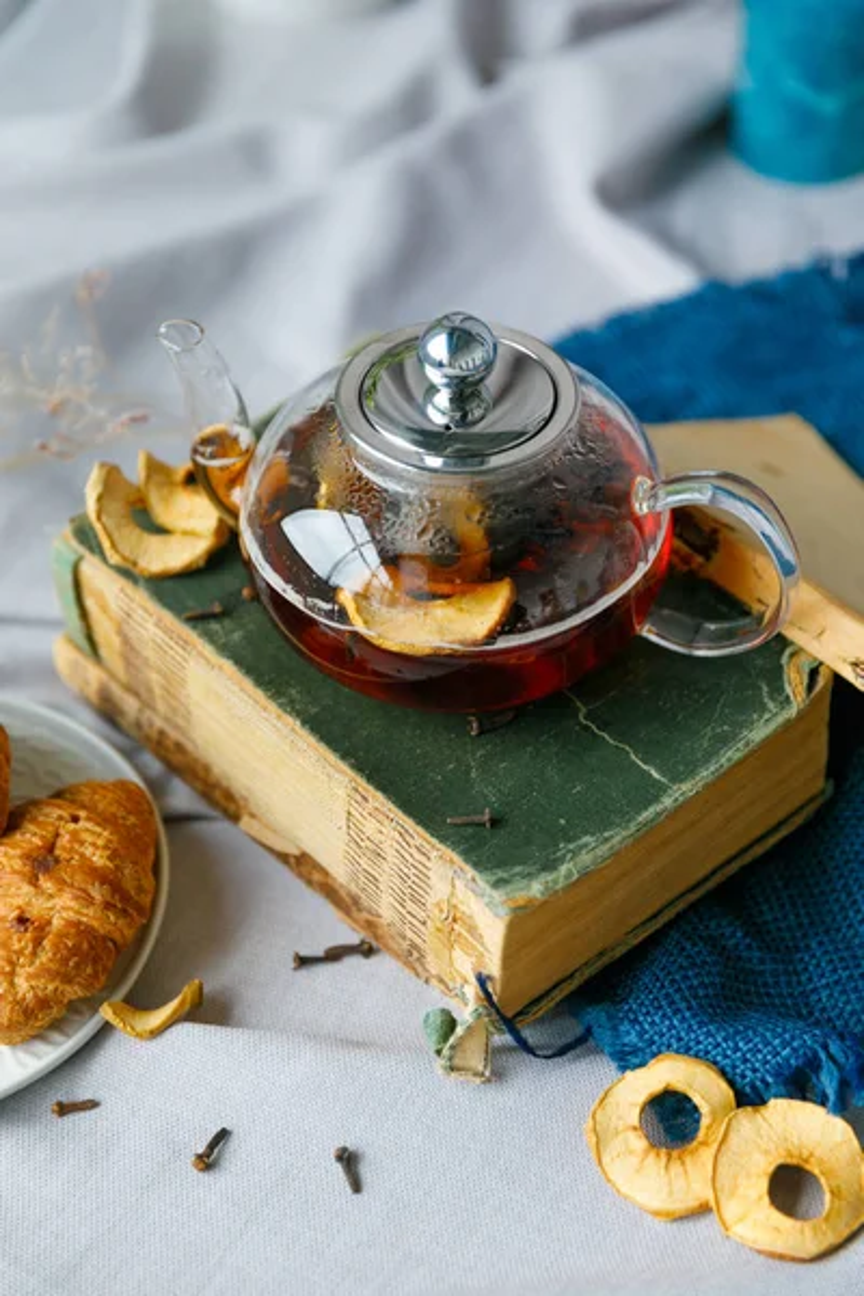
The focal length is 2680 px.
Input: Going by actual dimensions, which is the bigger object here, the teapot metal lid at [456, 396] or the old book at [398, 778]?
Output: old book
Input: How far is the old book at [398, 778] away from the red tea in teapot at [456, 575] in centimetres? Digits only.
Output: 6.2
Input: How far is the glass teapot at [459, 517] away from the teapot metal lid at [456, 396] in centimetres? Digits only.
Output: 3.4
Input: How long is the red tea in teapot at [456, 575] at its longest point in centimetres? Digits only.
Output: 11.3
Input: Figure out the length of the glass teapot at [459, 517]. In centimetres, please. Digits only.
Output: 17.3
